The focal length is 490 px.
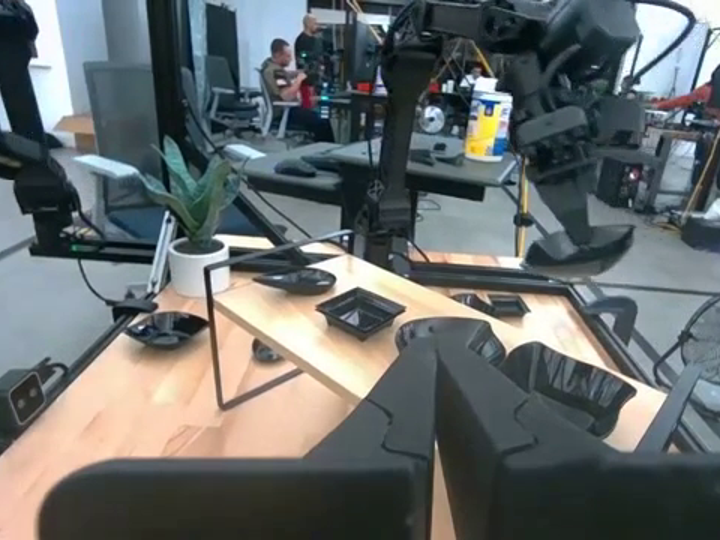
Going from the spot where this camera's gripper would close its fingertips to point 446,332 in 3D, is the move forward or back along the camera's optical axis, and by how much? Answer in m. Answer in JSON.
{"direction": "forward", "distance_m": 0.302}

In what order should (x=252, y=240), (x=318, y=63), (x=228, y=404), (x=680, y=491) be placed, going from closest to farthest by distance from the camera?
1. (x=680, y=491)
2. (x=228, y=404)
3. (x=252, y=240)
4. (x=318, y=63)

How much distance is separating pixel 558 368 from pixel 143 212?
2.067m

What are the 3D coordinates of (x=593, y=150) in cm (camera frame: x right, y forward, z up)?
(21.3, 43.1, 10.9)

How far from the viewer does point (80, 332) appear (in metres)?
2.253

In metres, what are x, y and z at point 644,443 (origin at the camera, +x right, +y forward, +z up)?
(0.179, 0.293, -0.109)

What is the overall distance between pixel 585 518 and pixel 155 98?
2.908 ft

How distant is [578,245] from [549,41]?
7.64 inches

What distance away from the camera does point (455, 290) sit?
35.04 inches

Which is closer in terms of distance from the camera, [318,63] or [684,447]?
[684,447]

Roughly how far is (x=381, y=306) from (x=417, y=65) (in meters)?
0.426

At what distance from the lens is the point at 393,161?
808 millimetres

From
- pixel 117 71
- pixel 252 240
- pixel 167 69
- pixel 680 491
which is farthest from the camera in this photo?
pixel 117 71

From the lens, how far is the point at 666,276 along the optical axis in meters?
3.138

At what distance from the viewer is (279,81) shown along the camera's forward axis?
452.2 centimetres

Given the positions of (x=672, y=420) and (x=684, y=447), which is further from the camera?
(x=684, y=447)

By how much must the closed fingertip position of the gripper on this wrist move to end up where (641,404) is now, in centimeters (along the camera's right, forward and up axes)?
(18.3, 22.3, -7.6)

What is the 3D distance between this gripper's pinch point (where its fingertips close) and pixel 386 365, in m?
0.304

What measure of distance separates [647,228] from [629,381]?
4.426m

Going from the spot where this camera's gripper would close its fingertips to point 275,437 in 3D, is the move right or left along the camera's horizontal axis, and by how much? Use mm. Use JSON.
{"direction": "left", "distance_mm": 107}

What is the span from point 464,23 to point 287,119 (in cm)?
400.4

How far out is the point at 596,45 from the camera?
1.366 ft

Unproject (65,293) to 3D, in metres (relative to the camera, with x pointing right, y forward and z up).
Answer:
(-1.504, 2.568, -0.120)

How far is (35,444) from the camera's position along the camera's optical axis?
503 mm

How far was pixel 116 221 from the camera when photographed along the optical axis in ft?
6.621

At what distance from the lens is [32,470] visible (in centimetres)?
47.3

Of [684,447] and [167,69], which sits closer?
[684,447]
